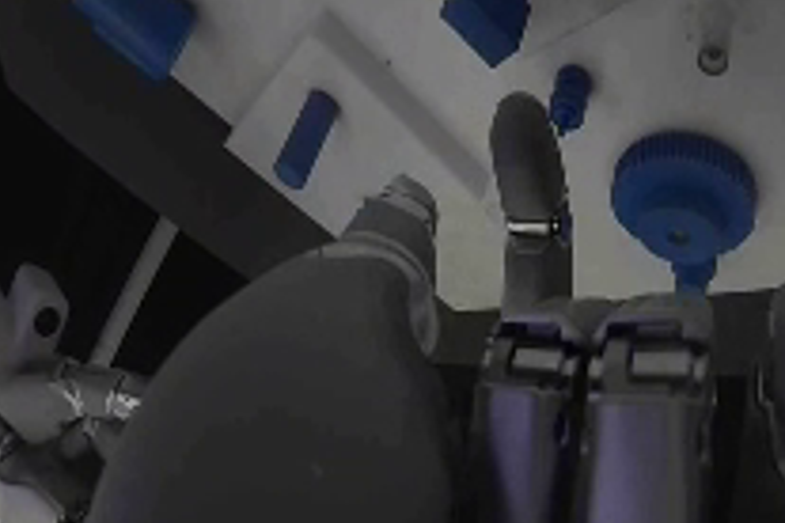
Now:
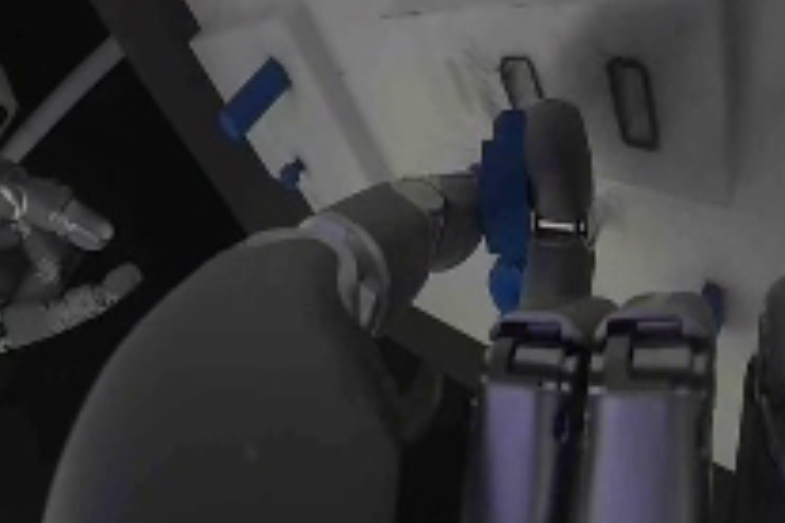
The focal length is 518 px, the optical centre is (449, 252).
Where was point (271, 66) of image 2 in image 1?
[313, 99]
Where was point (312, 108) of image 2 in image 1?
[367, 117]
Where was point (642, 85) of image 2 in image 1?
out of view
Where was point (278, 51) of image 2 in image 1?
[316, 76]
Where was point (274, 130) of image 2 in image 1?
[332, 173]
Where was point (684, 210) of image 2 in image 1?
out of view
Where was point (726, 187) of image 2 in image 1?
out of view
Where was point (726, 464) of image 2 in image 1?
out of view
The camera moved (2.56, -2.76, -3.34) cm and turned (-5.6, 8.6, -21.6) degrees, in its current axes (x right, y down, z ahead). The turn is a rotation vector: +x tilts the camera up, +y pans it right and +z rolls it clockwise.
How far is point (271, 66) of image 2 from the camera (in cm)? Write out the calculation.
Match in image 1: (313, 99)
Lens distortion: too large to triangulate
Depth ≈ 24.1 cm
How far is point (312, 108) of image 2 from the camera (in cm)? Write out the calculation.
Match in image 1: (367, 117)
Lens distortion: too large to triangulate
Depth ≈ 25.0 cm
